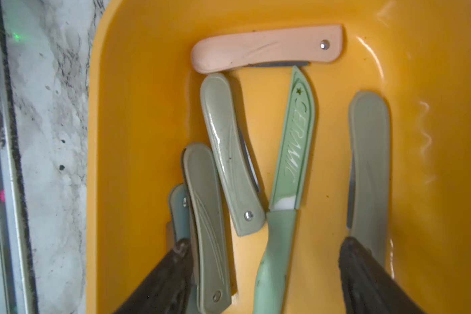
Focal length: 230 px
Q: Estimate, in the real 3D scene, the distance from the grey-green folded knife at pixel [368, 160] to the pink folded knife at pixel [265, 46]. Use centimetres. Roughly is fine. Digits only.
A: 9
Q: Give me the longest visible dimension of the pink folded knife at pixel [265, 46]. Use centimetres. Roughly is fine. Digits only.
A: 10
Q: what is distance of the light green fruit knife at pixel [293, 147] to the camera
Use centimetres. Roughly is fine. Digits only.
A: 14
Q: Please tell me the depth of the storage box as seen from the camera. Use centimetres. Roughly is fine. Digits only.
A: 10
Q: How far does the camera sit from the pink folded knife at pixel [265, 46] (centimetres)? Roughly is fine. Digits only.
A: 14
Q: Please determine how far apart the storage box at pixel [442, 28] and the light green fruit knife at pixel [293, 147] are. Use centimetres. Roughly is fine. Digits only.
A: 9
